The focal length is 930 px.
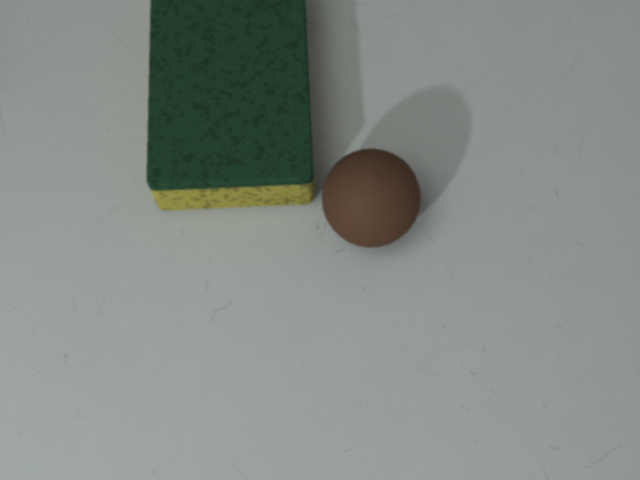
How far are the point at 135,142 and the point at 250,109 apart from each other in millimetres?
59

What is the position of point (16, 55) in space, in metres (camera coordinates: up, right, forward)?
(0.083, -0.137, 0.419)

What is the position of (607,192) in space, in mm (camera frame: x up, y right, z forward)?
(20, 122, 395)

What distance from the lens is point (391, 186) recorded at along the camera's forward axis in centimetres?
35.4

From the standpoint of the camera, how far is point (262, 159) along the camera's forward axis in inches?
14.58

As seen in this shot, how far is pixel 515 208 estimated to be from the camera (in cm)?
39.2

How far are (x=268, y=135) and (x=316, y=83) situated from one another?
0.052 m

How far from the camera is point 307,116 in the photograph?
37.7 cm

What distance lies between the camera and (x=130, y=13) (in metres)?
0.427

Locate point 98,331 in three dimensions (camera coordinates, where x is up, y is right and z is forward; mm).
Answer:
(-37, -89, 374)

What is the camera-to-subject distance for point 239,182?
368 mm

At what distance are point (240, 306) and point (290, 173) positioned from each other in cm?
5.8

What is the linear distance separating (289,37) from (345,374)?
0.142 meters

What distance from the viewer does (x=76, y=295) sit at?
37.9cm

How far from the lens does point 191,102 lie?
0.380m

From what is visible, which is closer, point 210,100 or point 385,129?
point 210,100

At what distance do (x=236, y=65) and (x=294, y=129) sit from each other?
0.039 metres

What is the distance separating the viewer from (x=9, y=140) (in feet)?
1.326

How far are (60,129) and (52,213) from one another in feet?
0.131

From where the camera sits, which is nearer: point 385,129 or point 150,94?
point 150,94
